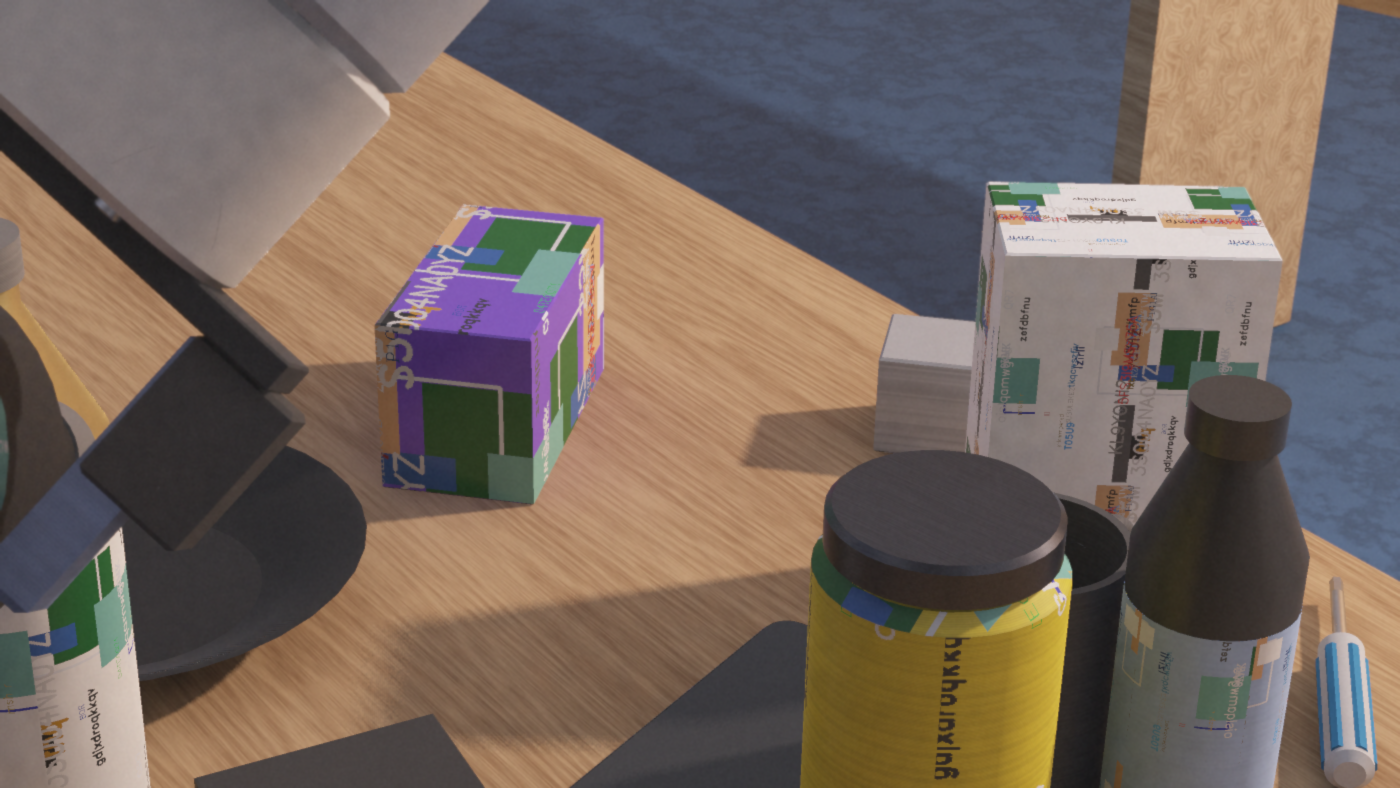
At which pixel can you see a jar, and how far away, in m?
(935,626), 0.648 m

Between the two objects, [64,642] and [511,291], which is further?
[511,291]

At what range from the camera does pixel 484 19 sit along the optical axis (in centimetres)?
357.1

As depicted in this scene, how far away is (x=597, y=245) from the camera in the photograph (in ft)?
3.393

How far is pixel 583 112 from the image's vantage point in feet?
10.604

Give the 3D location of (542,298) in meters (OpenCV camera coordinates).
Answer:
(-0.064, -0.039, 0.966)

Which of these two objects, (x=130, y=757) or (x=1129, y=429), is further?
(x=1129, y=429)

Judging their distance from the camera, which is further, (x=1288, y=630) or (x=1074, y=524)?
(x=1074, y=524)

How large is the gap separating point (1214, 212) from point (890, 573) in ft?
0.880

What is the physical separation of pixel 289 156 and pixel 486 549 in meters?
0.568

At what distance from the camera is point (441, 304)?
37.75 inches

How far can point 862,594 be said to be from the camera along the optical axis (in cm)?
65.8

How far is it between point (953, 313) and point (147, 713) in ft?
6.327

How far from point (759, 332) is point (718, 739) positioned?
336mm

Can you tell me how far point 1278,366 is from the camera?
2.586 meters

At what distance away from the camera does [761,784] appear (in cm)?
79.1

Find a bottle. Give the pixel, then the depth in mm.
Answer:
(1210, 603), 701 mm

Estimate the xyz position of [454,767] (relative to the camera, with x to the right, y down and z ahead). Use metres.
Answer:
(-0.081, 0.123, 0.775)

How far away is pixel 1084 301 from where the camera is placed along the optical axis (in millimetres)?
822
